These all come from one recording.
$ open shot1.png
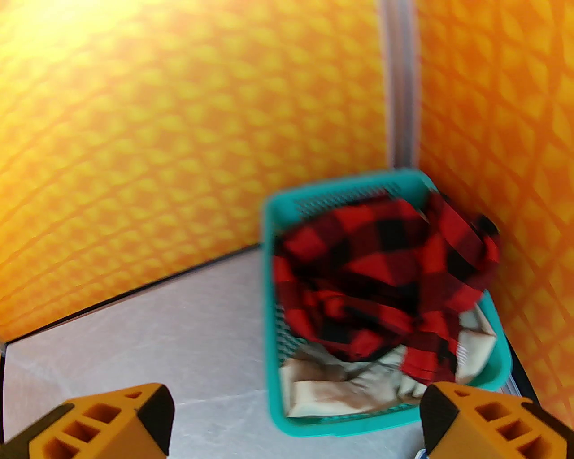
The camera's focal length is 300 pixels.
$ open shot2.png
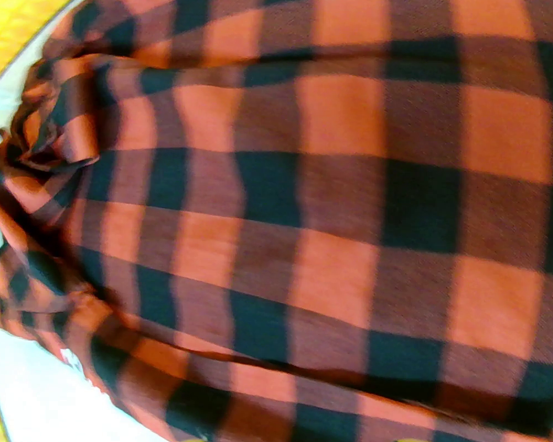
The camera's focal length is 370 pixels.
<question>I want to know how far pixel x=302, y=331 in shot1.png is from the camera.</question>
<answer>0.284 m.</answer>
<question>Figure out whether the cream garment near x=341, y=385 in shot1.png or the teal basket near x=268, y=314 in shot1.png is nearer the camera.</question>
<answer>The cream garment.</answer>
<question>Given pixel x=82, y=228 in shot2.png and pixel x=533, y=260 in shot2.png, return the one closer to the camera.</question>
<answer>Pixel x=533, y=260 in shot2.png.</answer>
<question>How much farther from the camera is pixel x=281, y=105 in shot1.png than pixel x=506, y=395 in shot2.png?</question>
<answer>0.250 m.</answer>
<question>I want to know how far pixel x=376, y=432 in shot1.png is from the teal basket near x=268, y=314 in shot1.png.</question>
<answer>0.200 m.</answer>
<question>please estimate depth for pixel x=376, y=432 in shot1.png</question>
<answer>0.296 m.</answer>
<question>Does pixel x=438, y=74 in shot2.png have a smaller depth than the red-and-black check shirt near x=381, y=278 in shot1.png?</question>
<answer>Yes.</answer>
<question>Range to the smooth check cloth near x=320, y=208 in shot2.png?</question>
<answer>0.182 m.</answer>
